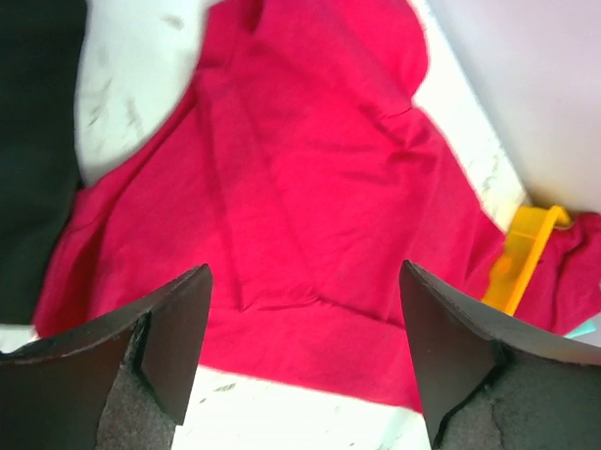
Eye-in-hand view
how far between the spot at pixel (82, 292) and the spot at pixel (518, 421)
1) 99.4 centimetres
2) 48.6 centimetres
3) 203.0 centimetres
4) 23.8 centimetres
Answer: 4
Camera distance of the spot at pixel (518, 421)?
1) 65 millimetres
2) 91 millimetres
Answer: 1
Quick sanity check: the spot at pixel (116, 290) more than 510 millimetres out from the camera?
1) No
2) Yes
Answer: 1
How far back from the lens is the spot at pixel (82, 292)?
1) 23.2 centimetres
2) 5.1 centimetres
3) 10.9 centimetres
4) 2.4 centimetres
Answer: 1
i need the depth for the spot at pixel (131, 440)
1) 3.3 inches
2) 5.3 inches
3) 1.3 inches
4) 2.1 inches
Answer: 1
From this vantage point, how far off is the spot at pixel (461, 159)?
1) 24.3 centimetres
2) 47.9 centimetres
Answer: 2
